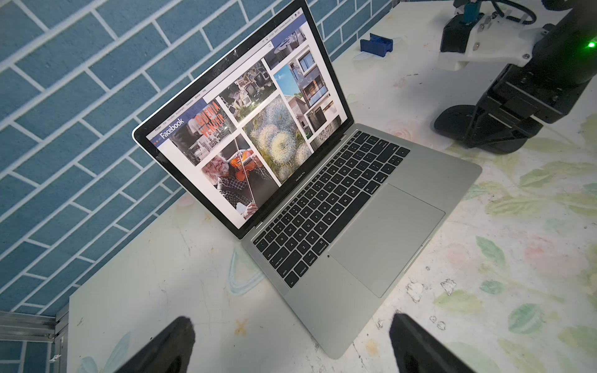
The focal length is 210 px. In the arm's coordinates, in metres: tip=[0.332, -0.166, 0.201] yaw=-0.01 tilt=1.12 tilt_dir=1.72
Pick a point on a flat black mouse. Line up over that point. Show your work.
Flat black mouse: at (452, 123)
Spot straight below the gripper: (344, 343)
Offset right in the picture ~ 0.205 m
Offset up in the picture ~ 0.262 m
Picture right, in the arm's axes = (cos(yaw), sin(yaw)) = (cos(-0.01), sin(-0.01)) = (1.000, -0.010)
Picture up, in the arm's axes = (-sin(yaw), cos(yaw)) = (0.010, 1.000)
Move = offset right * picture right + offset up * picture up = 0.205 * (1.000, -0.010) + 0.262 * (0.010, 1.000) = (0.208, 0.260) m
Goal = tip + move = (0.332, -0.166) + (0.208, 0.260) = (0.540, 0.094) m
Length of the move = sqrt(0.208**2 + 0.260**2) = 0.333 m
Lined up to begin with (within 0.02 m)? 0.333 >= 0.02, so no
